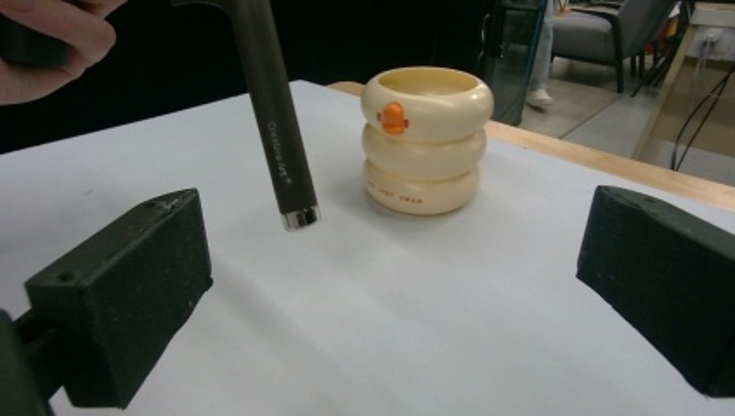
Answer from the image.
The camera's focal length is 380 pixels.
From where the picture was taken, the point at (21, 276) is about 10in away.
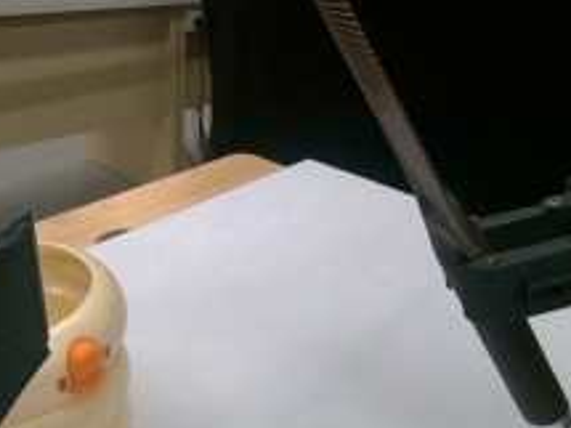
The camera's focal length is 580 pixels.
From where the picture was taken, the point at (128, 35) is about 69in away.
